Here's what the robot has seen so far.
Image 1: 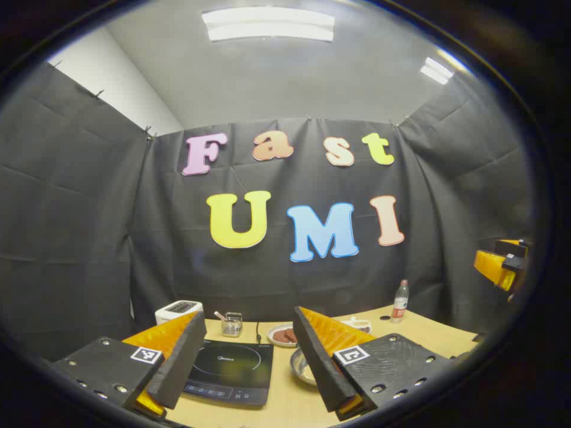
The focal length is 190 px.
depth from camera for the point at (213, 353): The point at (213, 353) has a depth from the camera of 429 mm.
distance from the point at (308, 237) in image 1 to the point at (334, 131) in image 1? From the point at (308, 237) in image 1 to the point at (334, 131) in image 1 it is 874 mm.
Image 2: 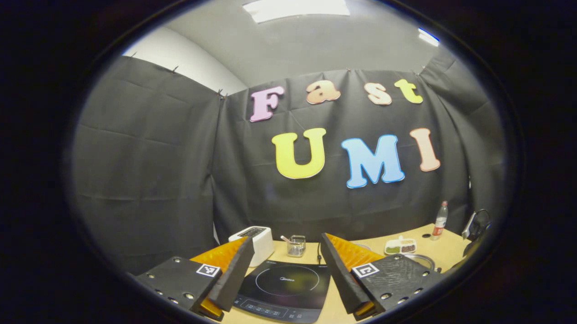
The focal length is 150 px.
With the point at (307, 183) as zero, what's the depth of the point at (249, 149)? Along the optical axis, the point at (249, 149) lies beyond the point at (307, 183) by 152 mm.
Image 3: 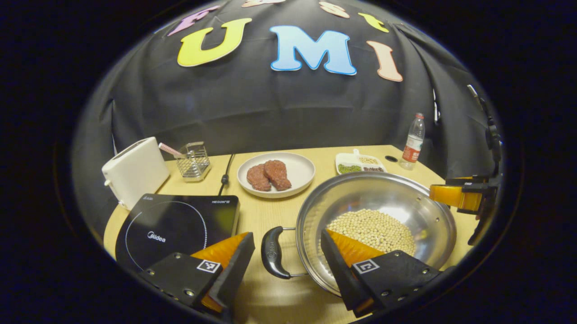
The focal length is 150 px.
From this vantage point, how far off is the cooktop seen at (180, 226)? In this image, the depth of the cooktop seen at (180, 226) is roughly 169 mm.
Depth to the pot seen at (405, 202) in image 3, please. From where the picture was taken, the pot seen at (405, 202) in image 3 is about 220 mm away.
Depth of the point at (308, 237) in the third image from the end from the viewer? The distance from the camera to the point at (308, 237) in the third image from the end is 986 mm.
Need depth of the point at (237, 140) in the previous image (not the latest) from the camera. The point at (237, 140) in the previous image (not the latest) appears at a camera distance of 1041 mm.
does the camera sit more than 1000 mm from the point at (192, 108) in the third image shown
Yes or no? no
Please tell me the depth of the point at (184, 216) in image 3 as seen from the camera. The camera is separated from the point at (184, 216) in image 3 by 189 mm.
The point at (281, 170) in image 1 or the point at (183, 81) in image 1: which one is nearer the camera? Comparing the point at (281, 170) in image 1 with the point at (183, 81) in image 1, the nearer to the camera is the point at (281, 170) in image 1.
